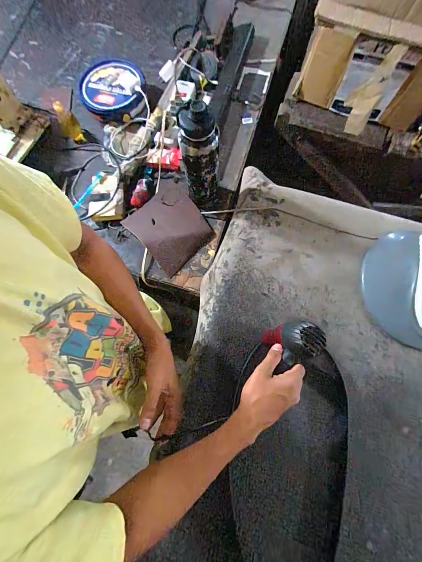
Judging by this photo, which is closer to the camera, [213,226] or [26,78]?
[213,226]

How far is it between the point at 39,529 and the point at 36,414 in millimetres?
91

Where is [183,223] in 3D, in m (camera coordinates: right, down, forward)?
(-0.077, -0.162, 0.738)

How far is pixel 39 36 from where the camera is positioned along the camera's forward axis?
3.146 ft

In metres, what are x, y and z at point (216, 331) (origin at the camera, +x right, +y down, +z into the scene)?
(0.012, 0.117, 0.608)

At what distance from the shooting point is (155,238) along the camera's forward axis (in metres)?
0.716

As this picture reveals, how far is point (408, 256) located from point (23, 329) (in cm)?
81.1

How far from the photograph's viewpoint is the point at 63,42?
3.154 ft

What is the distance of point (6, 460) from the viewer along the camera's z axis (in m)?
0.192

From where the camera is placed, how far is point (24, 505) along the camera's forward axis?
0.199 metres

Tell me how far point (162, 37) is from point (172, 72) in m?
0.314

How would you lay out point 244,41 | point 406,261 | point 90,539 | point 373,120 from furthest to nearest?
point 244,41, point 373,120, point 406,261, point 90,539

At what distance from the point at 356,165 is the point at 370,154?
3.14 inches

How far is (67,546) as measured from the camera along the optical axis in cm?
24.2

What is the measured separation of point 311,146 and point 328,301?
562mm

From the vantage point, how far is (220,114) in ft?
2.890

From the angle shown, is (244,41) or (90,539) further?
(244,41)

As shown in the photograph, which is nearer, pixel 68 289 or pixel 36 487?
pixel 36 487

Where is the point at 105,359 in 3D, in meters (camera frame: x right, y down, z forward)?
(-0.146, 0.110, 0.366)

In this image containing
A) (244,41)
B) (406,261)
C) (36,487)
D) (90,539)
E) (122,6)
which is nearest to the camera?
(36,487)

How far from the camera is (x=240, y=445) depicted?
38.1 centimetres

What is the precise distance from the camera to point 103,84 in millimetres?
796

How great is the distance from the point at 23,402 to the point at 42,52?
126.4 centimetres
